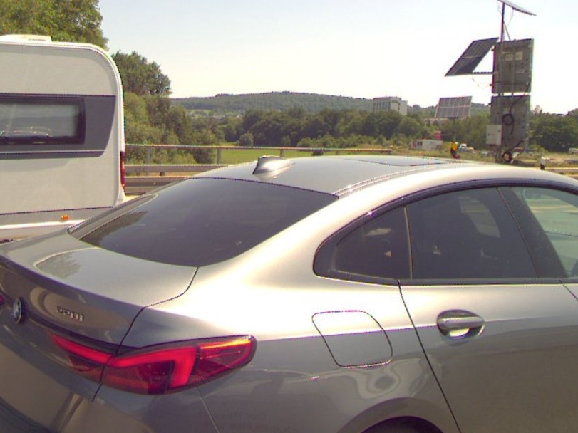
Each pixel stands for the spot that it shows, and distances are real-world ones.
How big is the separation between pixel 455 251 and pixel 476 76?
22014 mm

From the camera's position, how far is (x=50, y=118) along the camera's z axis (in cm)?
773

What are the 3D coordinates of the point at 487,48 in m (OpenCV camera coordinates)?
(6.52, -5.43, 24.51)

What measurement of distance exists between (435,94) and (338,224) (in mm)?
25709

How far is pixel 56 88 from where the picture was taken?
7.71 metres

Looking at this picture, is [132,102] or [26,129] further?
[132,102]

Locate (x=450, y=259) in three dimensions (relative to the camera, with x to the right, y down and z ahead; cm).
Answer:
(66, 17, 319)

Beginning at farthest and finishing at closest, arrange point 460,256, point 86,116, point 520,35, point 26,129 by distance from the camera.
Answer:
1. point 520,35
2. point 86,116
3. point 26,129
4. point 460,256

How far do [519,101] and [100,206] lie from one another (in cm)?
2358

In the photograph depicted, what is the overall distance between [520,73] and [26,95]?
63.8 ft

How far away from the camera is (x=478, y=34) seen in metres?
24.4

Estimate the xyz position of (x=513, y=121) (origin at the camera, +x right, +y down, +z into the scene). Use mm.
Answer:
(7088, -3014, 24064)

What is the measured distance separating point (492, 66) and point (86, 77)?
18487 millimetres

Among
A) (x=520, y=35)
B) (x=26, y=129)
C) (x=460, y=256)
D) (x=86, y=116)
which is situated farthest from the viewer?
(x=520, y=35)

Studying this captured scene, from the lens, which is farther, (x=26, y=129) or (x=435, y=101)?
(x=435, y=101)

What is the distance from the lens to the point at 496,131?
79.2 ft

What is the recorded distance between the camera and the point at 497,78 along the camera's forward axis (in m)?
24.0

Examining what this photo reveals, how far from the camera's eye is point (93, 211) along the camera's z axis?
187 centimetres

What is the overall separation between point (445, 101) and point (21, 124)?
21195 millimetres

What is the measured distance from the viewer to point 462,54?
24192 mm

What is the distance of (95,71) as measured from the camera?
801 cm

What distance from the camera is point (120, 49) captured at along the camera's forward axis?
27.0 feet

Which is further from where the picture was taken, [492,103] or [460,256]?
[492,103]
